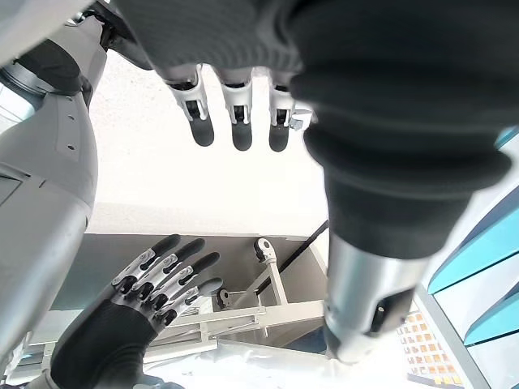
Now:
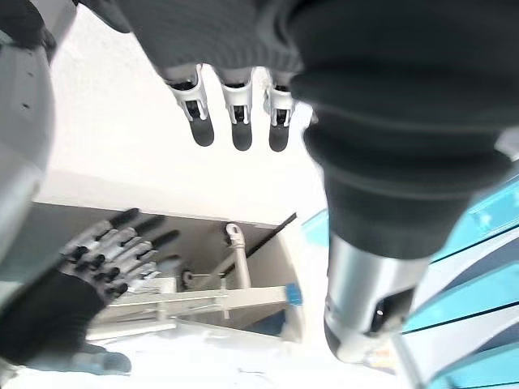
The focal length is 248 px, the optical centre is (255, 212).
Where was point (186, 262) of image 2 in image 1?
[221, 280]
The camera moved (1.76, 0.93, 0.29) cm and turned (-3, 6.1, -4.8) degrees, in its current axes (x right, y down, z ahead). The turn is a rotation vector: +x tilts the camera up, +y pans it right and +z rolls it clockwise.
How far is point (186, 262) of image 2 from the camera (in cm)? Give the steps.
In image 1: (221, 280)
Lens distortion: small
Without the rotation = (221, 280) rotated by (3, -6.1, 4.8) degrees = (189, 263)
Disparity in x = 189 - 186 = 3 px, too small to triangulate
Depth by eye ~ 176.0 cm
